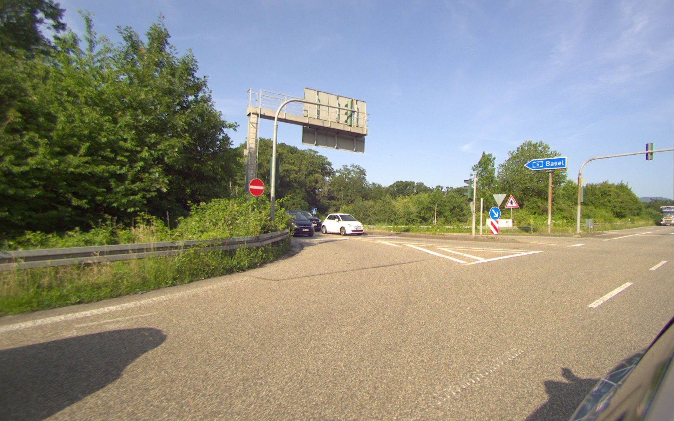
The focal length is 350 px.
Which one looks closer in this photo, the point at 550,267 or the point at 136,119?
the point at 550,267

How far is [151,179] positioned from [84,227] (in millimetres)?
2641

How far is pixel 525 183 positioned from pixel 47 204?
152 feet

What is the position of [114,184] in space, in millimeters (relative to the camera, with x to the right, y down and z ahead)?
(-6460, -633, 10331)

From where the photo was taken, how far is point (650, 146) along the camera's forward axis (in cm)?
2430

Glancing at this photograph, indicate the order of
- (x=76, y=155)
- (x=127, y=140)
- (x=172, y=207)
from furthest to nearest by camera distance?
(x=172, y=207), (x=127, y=140), (x=76, y=155)

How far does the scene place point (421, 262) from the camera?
10449 millimetres

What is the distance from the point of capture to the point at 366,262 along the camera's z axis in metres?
10.6

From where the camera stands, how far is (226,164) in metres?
14.5

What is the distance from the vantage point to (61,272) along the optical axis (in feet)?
20.1

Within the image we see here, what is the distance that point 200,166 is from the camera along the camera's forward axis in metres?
13.3

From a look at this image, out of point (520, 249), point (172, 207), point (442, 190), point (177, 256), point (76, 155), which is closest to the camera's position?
point (177, 256)

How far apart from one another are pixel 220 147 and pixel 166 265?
25.0ft

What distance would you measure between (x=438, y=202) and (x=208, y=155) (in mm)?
55460

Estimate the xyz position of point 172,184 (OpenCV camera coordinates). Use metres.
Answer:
(-5.94, -0.80, 12.98)

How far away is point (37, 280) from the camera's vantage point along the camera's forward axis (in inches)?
223

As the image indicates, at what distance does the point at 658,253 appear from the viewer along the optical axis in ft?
43.1

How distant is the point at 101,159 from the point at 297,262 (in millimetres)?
7023

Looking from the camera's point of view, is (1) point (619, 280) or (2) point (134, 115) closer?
(1) point (619, 280)

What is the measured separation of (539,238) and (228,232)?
20275 mm

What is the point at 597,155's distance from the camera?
2621 centimetres

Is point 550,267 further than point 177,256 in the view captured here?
Yes

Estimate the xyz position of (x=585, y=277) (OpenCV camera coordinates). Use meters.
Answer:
(5.81, 1.57, 8.02)
